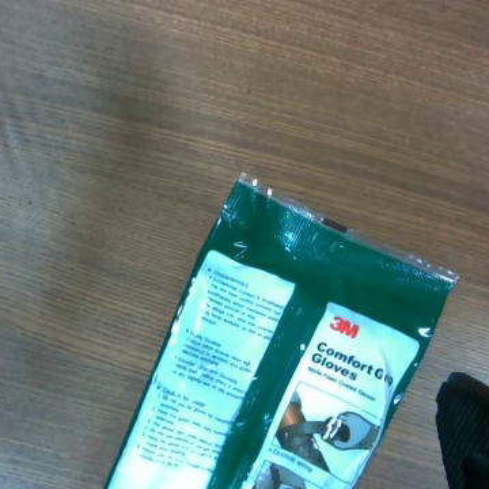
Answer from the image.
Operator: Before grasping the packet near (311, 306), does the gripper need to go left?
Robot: No
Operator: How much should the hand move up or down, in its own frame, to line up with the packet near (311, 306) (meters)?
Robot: down by 0.064
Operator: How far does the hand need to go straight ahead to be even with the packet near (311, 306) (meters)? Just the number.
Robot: 0.132
